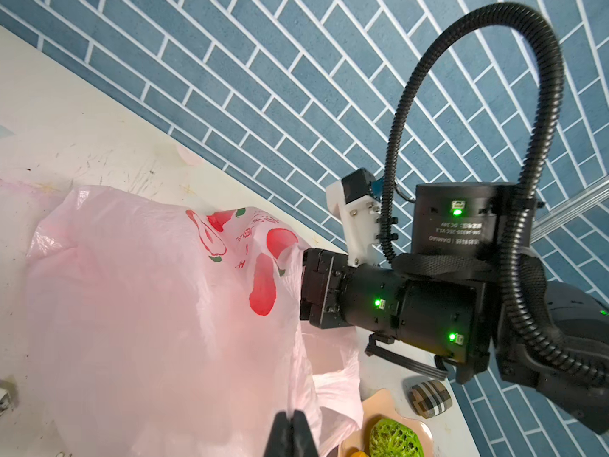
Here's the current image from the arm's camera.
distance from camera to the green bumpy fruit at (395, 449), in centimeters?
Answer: 34.9 cm
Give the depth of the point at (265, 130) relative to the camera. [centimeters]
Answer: 59.1 cm
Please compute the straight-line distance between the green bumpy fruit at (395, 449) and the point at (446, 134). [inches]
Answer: 22.0 in
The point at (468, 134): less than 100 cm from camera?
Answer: Yes
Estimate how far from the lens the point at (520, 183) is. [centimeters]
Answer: 14.5 cm
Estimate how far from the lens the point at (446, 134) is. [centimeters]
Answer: 63.6 cm
